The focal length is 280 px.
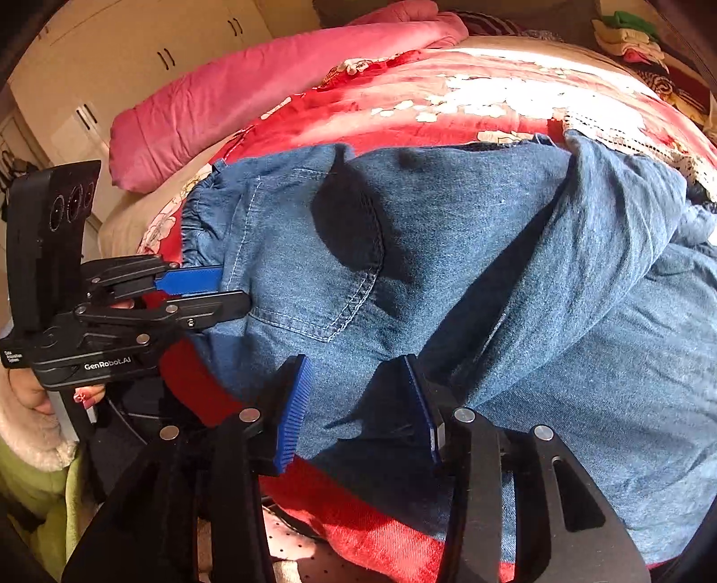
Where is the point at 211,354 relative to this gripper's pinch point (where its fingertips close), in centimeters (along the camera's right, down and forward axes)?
(-8.0, -0.3, 0.6)

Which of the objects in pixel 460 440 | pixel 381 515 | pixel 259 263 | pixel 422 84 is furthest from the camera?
pixel 422 84

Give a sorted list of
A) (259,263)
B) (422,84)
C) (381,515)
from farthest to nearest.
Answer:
(422,84) → (259,263) → (381,515)

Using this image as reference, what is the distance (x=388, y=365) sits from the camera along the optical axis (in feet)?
0.369

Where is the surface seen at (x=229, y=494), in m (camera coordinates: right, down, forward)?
(-0.028, 0.045, 0.045)

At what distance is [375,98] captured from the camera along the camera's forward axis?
286 mm

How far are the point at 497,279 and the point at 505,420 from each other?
54 millimetres

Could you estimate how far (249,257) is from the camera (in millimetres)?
160

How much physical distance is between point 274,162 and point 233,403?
16.7 cm

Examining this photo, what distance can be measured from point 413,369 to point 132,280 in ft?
0.613

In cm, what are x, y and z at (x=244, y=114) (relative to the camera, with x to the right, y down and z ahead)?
(-25.6, -41.4, 49.5)

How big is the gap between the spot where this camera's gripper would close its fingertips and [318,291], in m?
0.043

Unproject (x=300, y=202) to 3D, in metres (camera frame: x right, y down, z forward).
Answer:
(-0.033, -0.056, 0.159)

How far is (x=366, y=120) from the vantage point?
0.855 ft

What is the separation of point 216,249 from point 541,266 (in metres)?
0.191

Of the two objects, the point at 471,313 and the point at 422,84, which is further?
the point at 422,84

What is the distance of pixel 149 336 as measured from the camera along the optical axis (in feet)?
0.335

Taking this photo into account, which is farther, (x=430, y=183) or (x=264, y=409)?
(x=430, y=183)

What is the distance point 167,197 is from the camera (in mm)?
384

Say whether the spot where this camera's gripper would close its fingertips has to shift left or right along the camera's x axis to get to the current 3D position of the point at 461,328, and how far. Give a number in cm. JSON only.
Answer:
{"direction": "right", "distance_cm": 4.1}

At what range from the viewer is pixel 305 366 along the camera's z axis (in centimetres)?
10.7

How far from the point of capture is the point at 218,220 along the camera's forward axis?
17.5 cm

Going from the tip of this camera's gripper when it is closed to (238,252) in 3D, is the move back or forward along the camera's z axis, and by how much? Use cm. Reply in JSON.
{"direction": "forward", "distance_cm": 3.5}

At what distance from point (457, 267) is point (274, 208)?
119 mm

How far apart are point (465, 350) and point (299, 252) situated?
97 mm

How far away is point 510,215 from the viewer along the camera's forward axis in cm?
9.5

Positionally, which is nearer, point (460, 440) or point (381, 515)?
point (460, 440)
